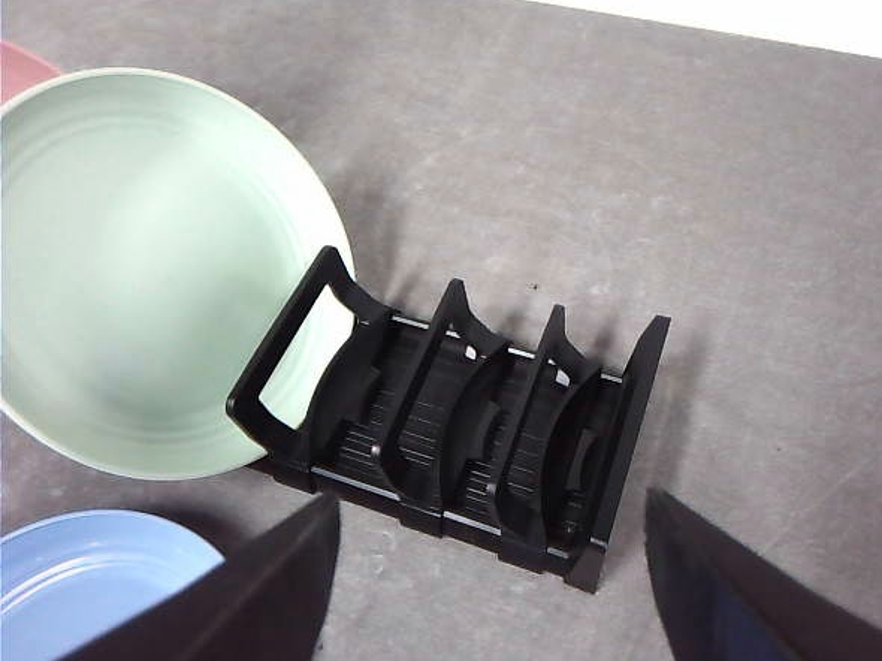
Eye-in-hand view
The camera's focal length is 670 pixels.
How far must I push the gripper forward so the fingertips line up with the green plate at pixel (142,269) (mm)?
232 mm.

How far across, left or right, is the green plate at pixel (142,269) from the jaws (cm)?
17.7 cm to the left.

